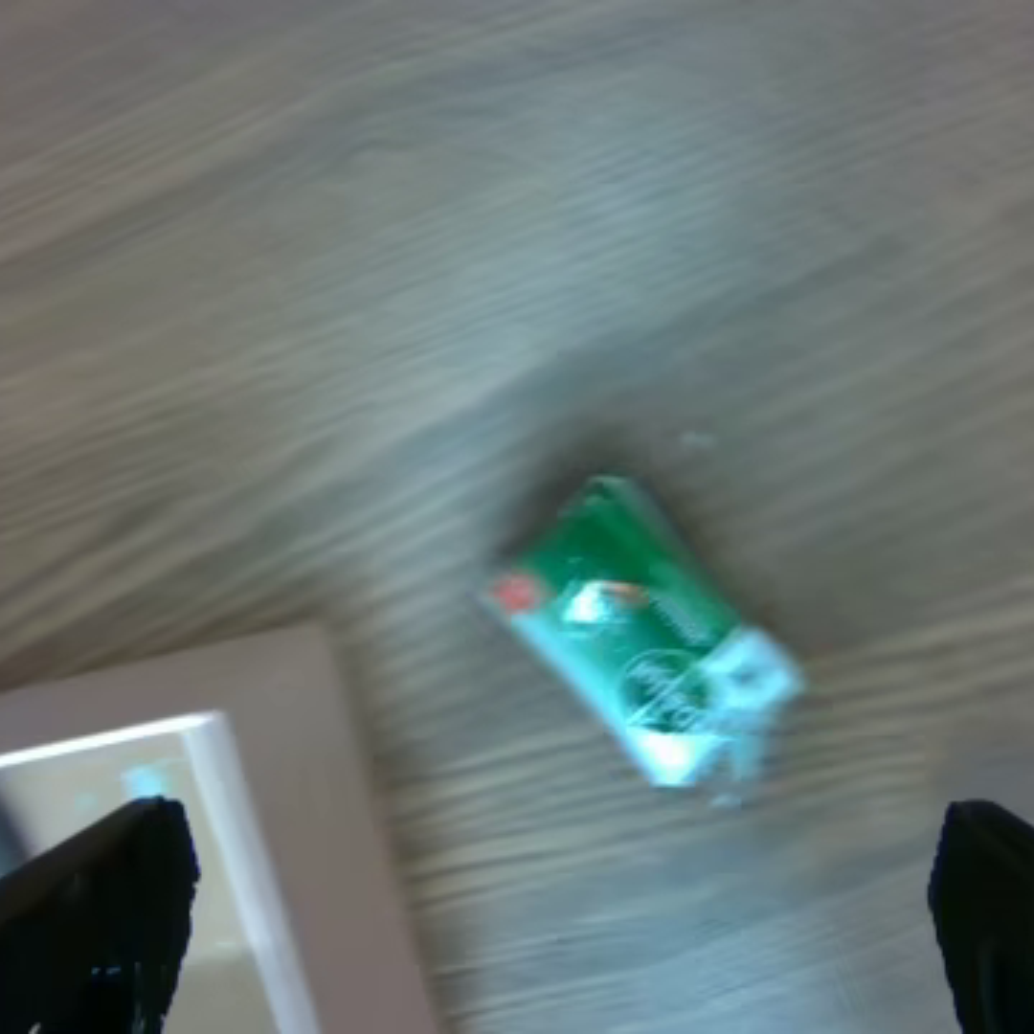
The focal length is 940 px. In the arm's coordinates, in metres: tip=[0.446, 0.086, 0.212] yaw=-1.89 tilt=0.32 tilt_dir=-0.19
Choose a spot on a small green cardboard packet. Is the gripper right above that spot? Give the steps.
Small green cardboard packet: pixel (604, 598)
Spot straight below the gripper: (578, 560)
Error right in the image: about 0.008 m
Error up in the image: about -0.012 m
Image right, in the arm's axes = (cos(yaw), sin(yaw)) = (cos(-1.89), sin(-1.89)) = (-0.314, -0.949)
Image up, in the arm's axes = (-sin(yaw), cos(yaw)) = (0.949, -0.314)
Move = error right * image right + error up * image up = 0.008 * (-0.314, -0.949) + (-0.012) * (0.949, -0.314) = (-0.014, -0.004) m
New position = tip + move = (0.446, 0.086) + (-0.014, -0.004) = (0.432, 0.082) m
Distance to move = sqrt((-0.014)^2 + (-0.004)^2) = 0.015 m
Lined up (within 0.02 m)? 0.015 < 0.02, so yes
